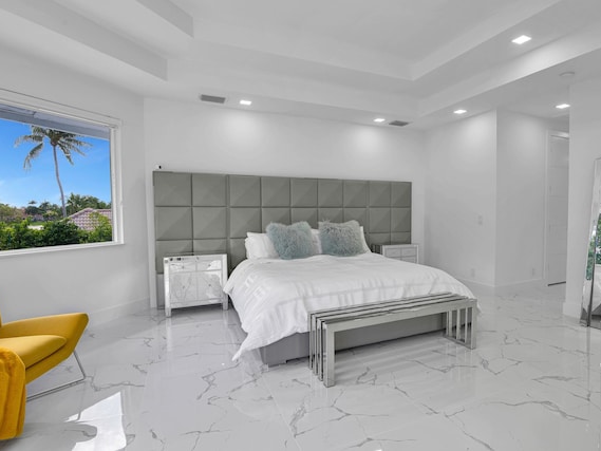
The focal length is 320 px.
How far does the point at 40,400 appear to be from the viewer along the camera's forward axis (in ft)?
6.76

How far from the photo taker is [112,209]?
378cm

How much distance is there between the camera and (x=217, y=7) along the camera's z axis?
287 cm

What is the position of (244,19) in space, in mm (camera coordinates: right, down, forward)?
(-535, -1963, 3057)

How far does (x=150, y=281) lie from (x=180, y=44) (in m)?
2.72

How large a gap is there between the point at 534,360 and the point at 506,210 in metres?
2.54

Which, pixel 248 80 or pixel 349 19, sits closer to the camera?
pixel 349 19

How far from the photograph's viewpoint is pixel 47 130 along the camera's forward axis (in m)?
3.28

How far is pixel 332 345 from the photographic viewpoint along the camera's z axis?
2244 millimetres

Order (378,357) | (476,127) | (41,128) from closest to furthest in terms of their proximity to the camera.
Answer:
(378,357) < (41,128) < (476,127)

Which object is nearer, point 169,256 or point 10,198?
point 10,198

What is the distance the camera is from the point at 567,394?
6.92 feet

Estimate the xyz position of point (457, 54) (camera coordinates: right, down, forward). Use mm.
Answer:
(1635, -1779, 3370)

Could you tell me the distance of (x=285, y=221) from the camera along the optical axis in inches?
178

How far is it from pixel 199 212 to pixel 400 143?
351cm

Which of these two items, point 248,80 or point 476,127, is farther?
point 476,127

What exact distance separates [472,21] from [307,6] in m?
1.57

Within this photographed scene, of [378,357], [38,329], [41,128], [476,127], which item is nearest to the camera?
[38,329]

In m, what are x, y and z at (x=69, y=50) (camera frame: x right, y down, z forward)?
(-1.99, -1.51, 2.73)

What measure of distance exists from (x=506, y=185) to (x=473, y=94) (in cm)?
143

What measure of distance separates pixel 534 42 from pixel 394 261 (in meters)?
2.49

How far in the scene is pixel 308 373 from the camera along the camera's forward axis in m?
2.43

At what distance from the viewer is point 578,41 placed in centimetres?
288
